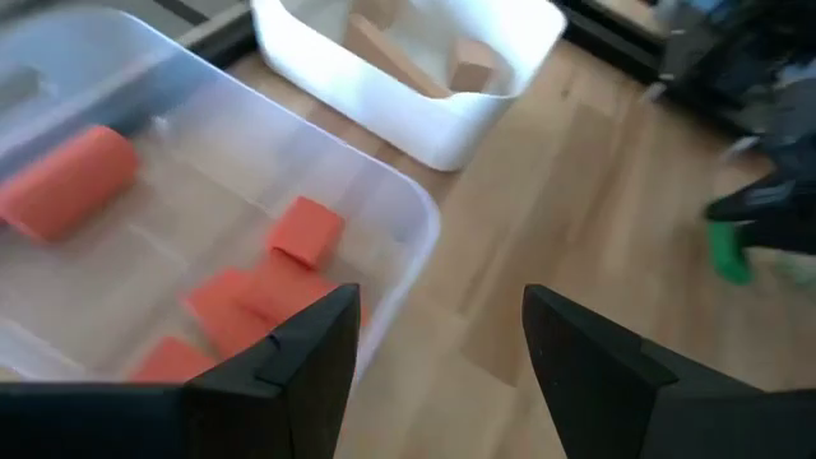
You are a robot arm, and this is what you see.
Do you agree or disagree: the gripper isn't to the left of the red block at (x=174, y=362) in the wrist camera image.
agree
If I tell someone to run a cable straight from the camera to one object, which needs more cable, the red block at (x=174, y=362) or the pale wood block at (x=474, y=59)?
the pale wood block
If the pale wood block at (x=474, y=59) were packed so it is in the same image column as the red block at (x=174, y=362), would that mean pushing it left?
yes
